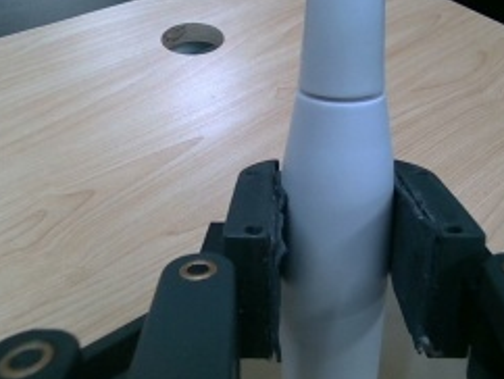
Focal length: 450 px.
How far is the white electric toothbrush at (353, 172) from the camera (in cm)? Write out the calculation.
True size ≈ 2.3 cm
Edges: (282, 172), (392, 172)
Size in the image = 392 - 282 = 110 px
Distance from the camera = focal length * true size / size in the image = 450 * 2.3 / 110 = 9.4 cm
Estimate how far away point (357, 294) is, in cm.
9.6
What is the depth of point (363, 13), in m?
0.086
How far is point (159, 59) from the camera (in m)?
0.340
